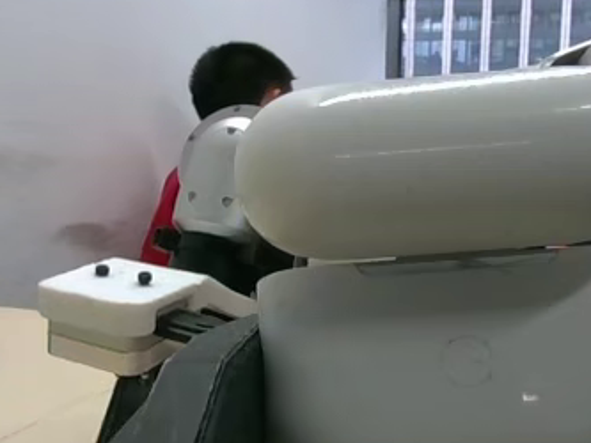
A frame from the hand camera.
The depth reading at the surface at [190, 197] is 34.6 cm.
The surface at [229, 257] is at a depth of 33.5 cm.
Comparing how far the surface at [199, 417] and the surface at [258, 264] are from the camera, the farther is the surface at [258, 264].
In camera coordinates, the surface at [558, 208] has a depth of 7.7 cm.
